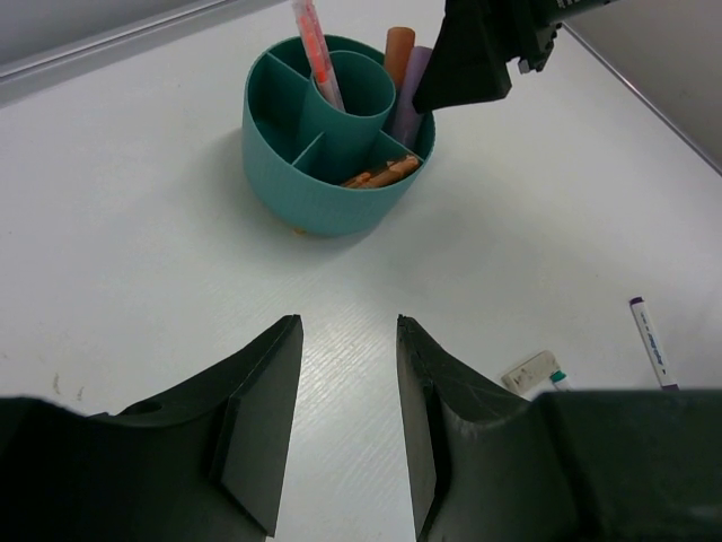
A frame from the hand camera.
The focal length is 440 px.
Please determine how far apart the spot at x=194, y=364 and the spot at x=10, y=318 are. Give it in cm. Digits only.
12.5
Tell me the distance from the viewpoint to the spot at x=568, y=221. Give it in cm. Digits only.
49.0
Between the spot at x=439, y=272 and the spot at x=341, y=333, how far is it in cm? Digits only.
11.4
